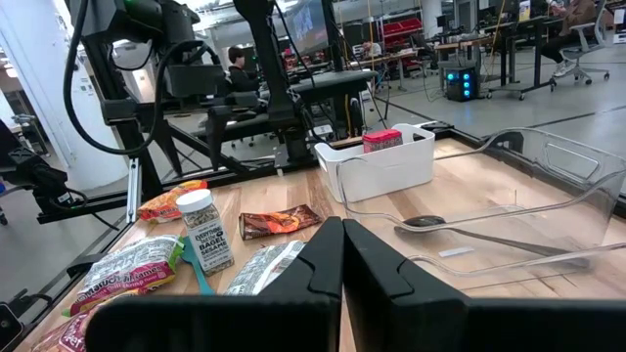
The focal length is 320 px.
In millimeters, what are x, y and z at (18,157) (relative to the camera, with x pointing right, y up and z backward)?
(-650, 44, -691)

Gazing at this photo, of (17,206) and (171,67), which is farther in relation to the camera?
(17,206)

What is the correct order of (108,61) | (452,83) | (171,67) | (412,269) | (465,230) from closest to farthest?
(412,269), (171,67), (465,230), (108,61), (452,83)

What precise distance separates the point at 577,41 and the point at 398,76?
7.150ft

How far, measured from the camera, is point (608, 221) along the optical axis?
1.208 ft

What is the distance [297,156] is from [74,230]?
10.596ft

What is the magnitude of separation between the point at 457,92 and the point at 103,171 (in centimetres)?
454.4

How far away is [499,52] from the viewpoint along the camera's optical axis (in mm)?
4120

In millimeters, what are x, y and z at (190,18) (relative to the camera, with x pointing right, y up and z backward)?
(-157, 204, -402)

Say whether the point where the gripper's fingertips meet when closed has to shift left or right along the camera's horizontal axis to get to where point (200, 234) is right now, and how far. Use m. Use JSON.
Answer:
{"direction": "left", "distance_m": 0.158}

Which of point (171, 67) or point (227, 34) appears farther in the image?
point (227, 34)

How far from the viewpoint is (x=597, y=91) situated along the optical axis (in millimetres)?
3573

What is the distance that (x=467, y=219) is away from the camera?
432 millimetres

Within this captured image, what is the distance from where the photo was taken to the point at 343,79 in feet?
4.036

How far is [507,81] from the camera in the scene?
4379mm

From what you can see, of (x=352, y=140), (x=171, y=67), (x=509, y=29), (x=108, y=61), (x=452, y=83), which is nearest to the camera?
(x=171, y=67)

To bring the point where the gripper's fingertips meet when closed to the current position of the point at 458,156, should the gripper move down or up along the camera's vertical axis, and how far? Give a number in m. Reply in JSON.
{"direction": "up", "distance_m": 0.061}

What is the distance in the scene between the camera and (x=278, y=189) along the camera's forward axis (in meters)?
0.676

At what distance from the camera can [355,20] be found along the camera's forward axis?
4522 millimetres

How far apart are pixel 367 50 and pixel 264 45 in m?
4.377

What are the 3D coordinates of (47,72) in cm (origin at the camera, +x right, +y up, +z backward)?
(-271.6, 107.4, -320.6)

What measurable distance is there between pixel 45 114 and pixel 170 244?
154.65 inches

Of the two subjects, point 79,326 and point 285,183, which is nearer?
point 79,326

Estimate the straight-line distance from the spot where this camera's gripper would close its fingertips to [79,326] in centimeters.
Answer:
34.1

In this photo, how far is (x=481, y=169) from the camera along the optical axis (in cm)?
56.8

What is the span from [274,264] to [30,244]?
3.630 m

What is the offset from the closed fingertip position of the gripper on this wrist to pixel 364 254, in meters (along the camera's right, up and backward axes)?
(0.001, 0.000, 0.034)
